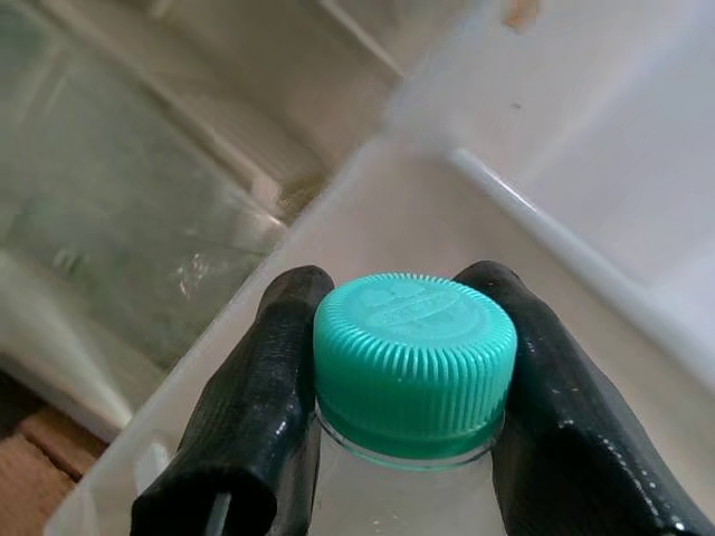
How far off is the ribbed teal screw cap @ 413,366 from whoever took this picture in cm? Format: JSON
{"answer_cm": 5.8}

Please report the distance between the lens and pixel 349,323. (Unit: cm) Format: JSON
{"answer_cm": 6.6}

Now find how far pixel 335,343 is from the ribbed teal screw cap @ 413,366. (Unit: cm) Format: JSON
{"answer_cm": 1.2}

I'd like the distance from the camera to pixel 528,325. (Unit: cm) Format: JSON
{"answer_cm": 7.0}

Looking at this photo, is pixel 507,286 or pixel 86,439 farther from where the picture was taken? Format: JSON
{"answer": "pixel 86,439"}

